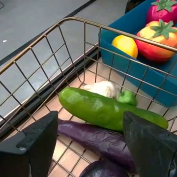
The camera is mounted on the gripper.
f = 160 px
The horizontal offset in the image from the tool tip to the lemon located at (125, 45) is 7.9 centimeters to the right.
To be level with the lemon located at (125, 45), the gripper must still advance 21.3 centimeters.
